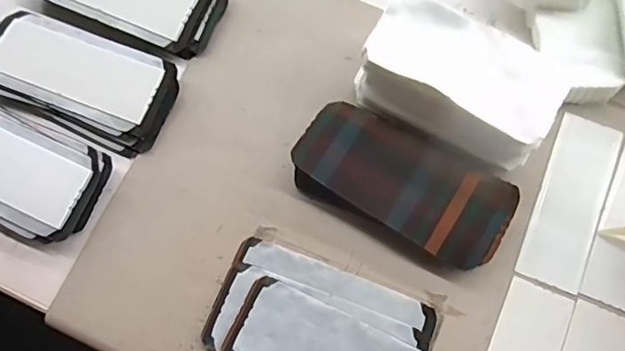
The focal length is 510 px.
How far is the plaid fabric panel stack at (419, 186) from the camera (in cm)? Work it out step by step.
Opposite edges: (304, 131), (501, 238)
Physical span ≈ 18.3 cm
Apparent span = √((501 − 304)² + (238 − 131)²) = 224 px
Depth = focal length × physical span / apparent span = 510 × 18.3 / 224 = 41.7 cm
